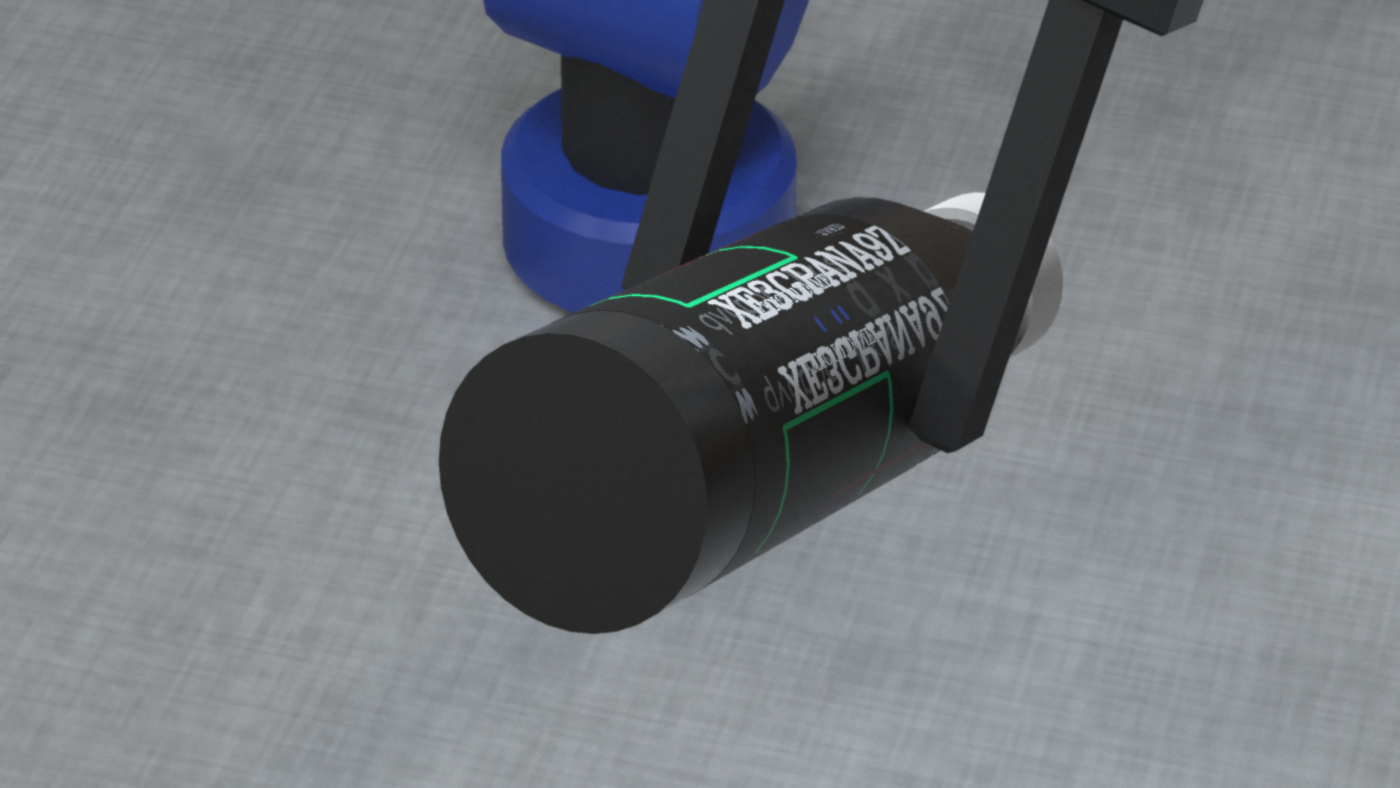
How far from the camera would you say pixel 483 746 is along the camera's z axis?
40.50 inches

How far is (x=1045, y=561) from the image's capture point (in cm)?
108.4

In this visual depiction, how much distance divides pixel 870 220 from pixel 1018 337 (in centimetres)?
5.4

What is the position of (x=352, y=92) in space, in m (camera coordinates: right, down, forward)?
(-0.101, -0.088, 1.244)

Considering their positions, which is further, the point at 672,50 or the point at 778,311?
the point at 672,50

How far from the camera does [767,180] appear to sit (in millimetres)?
1152

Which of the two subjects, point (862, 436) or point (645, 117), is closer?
point (862, 436)

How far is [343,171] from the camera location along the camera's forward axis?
1.21 m

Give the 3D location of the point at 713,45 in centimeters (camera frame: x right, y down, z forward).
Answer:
(0.2, -5.6, 68.5)

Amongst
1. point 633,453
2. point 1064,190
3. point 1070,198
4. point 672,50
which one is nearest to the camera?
point 633,453

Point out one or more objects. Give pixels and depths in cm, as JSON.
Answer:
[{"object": "bottle", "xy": [707, 410], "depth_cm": 63.0}]

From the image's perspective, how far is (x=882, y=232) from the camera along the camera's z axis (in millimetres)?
699

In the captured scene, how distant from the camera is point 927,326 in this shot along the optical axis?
0.69 metres

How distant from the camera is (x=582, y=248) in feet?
3.75

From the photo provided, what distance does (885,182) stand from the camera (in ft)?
3.98

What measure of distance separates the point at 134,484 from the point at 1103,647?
0.833 feet

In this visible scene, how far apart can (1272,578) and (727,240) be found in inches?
6.88

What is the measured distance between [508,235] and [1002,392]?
14.3 centimetres
